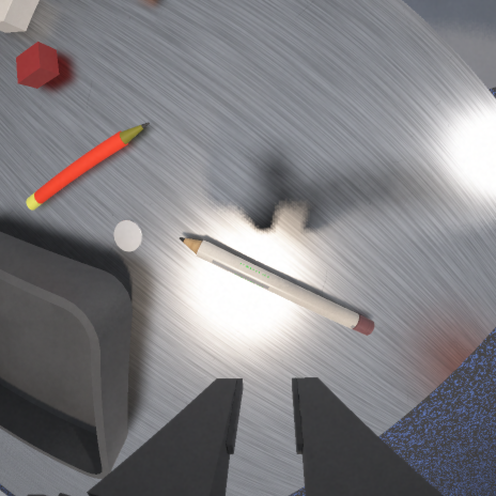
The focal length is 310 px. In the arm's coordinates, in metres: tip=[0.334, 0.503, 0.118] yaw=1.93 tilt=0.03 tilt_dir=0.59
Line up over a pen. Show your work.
Pen: at (279, 285)
Going straight down, the gripper lands at: (270, 291)
Error right in the picture ≈ 0.005 m
Error up in the picture ≈ 0.004 m
Picture right, in the arm's axes = (cos(yaw), sin(yaw)) = (cos(1.93), sin(1.93)) = (-0.352, 0.936)
Picture up, in the arm's axes = (-sin(yaw), cos(yaw)) = (-0.936, -0.352)
Move = error right × picture right + error up × picture up = 0.005 × (-0.352, 0.936) + 0.004 × (-0.936, -0.352) = (-0.006, 0.003) m
Target = tip + move = (0.334, 0.503) + (-0.006, 0.003) = (0.328, 0.506) m
Distance to move = √((-0.006)² + 0.003²) = 0.007 m
Lined up to begin with (within 0.02 m)? 0.007 < 0.02, so yes
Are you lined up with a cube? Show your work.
Cube: at (20, 24)
Going straight down, the gripper lands at: (270, 291)
Error right in the picture ≈ -0.183 m
Error up in the picture ≈ 0.206 m
Picture right, in the arm's axes = (cos(yaw), sin(yaw)) = (cos(1.93), sin(1.93)) = (-0.352, 0.936)
Picture up, in the arm's axes = (-sin(yaw), cos(yaw)) = (-0.936, -0.352)
Move = error right × picture right + error up × picture up = -0.183 × (-0.352, 0.936) + 0.206 × (-0.936, -0.352) = (-0.128, -0.244) m
Target = tip + move = (0.334, 0.503) + (-0.128, -0.244) = (0.206, 0.259) m
Distance to move = √((-0.128)² + (-0.244)²) = 0.276 m
Lined up (within 0.02 m)? 0.276 ≥ 0.02, so no
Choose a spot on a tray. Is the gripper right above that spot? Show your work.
Tray: at (36, 344)
Going straight down, the gripper lands at: (270, 291)
Error right in the picture ≈ -0.204 m
Error up in the picture ≈ -0.053 m
Picture right, in the arm's axes = (cos(yaw), sin(yaw)) = (cos(1.93), sin(1.93)) = (-0.352, 0.936)
Picture up, in the arm's axes = (-sin(yaw), cos(yaw)) = (-0.936, -0.352)
Move = error right × picture right + error up × picture up = -0.204 × (-0.352, 0.936) + (-0.053) × (-0.936, -0.352) = (0.121, -0.172) m
Target = tip + move = (0.334, 0.503) + (0.121, -0.172) = (0.455, 0.331) m
Distance to move = √(0.121² + (-0.172)²) = 0.210 m
Lined up (within 0.02 m)? 0.210 ≥ 0.02, so no
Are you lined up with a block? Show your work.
Block: at (36, 65)
Going straight down, the gripper lands at: (270, 291)
Error right in the picture ≈ -0.146 m
Error up in the picture ≈ 0.154 m
Picture right, in the arm's axes = (cos(yaw), sin(yaw)) = (cos(1.93), sin(1.93)) = (-0.352, 0.936)
Picture up, in the arm's axes = (-sin(yaw), cos(yaw)) = (-0.936, -0.352)
Move = error right × picture right + error up × picture up = -0.146 × (-0.352, 0.936) + 0.154 × (-0.936, -0.352) = (-0.093, -0.191) m
Target = tip + move = (0.334, 0.503) + (-0.093, -0.191) = (0.241, 0.312) m
Distance to move = √((-0.093)² + (-0.191)²) = 0.212 m
Lined up (within 0.02 m)? 0.212 ≥ 0.02, so no
